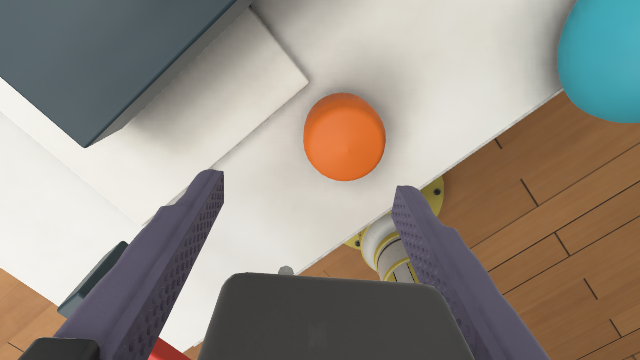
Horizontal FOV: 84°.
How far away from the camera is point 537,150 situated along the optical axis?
3.847 feet

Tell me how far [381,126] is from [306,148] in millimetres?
48

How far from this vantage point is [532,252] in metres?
1.337

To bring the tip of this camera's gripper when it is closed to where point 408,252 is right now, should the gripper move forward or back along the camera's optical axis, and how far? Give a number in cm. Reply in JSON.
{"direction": "back", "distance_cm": 2.6}

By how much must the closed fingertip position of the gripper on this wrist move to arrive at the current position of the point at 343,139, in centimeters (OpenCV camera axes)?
(1.9, -3.1, 4.3)

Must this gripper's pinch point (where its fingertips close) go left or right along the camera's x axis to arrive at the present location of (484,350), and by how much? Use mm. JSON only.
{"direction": "right", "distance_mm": 43}

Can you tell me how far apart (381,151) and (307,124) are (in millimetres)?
49

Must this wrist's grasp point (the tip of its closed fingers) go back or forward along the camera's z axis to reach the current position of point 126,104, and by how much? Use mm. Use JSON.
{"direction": "forward", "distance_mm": 24}

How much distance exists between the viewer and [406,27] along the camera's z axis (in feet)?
0.775

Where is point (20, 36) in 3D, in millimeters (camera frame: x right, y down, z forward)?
(-151, -72, 178)

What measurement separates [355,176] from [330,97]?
5.5cm

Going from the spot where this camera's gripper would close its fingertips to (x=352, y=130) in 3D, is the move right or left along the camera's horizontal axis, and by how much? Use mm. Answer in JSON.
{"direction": "right", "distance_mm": 24}

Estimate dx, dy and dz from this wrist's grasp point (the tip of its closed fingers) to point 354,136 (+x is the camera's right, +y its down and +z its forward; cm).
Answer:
(2.5, -3.3, 4.3)

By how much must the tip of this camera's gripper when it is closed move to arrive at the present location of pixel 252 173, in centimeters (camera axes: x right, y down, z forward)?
(-4.8, -1.2, 10.6)

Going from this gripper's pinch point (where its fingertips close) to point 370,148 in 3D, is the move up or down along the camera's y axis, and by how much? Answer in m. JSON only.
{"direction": "up", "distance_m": 0.026}

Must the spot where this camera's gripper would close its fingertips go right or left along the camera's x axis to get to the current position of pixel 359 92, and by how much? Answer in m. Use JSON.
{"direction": "right", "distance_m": 0.033}

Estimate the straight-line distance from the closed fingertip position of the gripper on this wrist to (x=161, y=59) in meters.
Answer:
0.105

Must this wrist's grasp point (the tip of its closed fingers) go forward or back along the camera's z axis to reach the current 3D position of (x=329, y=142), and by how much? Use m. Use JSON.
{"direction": "forward", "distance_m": 0.045}

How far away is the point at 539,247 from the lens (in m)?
1.329

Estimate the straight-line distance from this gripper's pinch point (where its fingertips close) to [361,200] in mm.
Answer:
125
